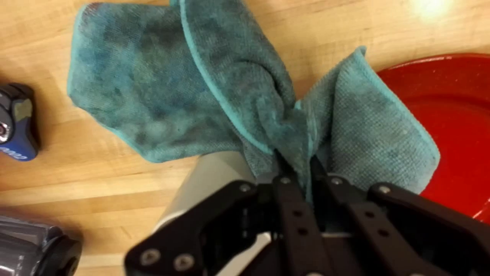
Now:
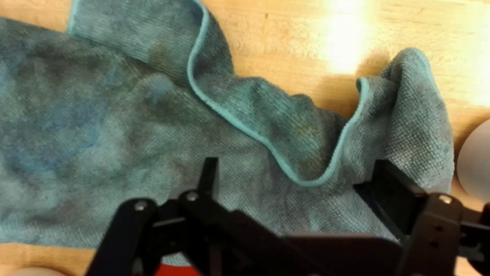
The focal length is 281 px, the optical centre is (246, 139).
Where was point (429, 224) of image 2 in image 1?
on the gripper
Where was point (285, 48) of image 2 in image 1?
out of view
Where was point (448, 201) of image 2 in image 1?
on the gripper
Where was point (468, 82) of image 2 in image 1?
out of view
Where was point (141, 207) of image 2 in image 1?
on the gripper
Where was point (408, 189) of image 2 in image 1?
on the gripper
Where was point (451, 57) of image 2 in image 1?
out of view
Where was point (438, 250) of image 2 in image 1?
on the gripper
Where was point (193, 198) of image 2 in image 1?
on the gripper
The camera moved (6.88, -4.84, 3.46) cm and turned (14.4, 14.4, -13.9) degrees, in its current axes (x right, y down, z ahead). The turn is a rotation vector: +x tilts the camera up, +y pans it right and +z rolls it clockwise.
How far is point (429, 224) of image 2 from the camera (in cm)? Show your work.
In image 1: it moves with the camera, so can't triangulate
Depth: about 9.2 cm
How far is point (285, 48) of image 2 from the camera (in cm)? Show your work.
In image 1: out of view, so can't triangulate
Depth: about 19.5 cm
